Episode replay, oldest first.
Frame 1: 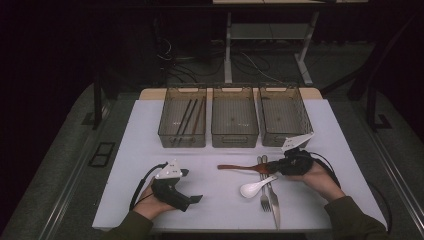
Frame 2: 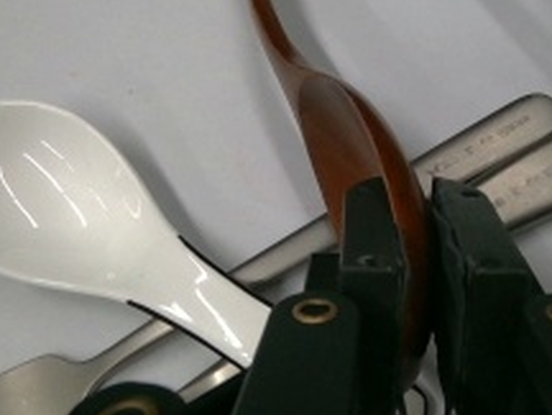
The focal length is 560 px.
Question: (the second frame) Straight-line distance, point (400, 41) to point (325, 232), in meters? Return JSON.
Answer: {"answer_m": 0.063}

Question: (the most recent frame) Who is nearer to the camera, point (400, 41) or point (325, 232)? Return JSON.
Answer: {"answer": "point (325, 232)"}

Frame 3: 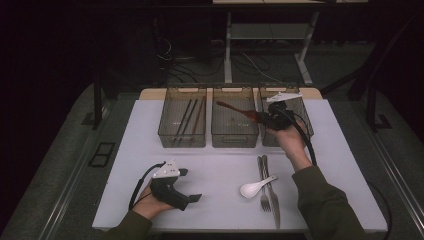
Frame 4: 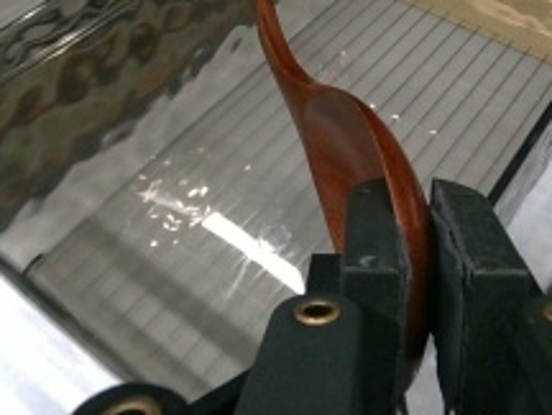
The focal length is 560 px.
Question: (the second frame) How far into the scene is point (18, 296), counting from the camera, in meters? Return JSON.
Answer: {"answer_m": 0.154}

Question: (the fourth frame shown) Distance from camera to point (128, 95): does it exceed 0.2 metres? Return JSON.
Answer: {"answer": true}

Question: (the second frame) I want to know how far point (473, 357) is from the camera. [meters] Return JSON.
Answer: {"answer_m": 0.071}

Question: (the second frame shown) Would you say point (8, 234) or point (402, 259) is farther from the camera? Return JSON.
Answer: {"answer": "point (8, 234)"}

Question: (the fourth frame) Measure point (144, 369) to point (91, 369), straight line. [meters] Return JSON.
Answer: {"answer_m": 0.020}

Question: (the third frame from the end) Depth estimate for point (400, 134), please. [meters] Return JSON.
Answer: {"answer_m": 0.142}

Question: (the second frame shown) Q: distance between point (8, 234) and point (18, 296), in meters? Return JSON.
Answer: {"answer_m": 0.018}

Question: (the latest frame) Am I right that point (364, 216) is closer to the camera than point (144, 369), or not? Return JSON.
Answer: {"answer": true}

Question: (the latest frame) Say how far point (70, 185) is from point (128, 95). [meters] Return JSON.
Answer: {"answer_m": 0.046}

